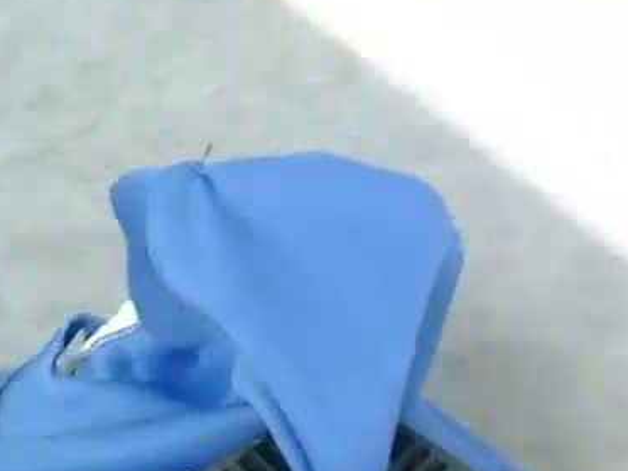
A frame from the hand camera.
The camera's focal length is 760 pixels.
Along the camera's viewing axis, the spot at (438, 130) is 16 inches out.
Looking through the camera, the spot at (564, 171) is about 16 inches away.
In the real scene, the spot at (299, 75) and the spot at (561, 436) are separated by 9 inches, point to point.
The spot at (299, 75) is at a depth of 15 inches.
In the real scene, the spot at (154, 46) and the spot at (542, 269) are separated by 9 inches, point to point.
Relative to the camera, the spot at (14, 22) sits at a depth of 15 inches.
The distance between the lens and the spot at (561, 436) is 14 inches.
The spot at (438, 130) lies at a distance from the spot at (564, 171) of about 3 inches.
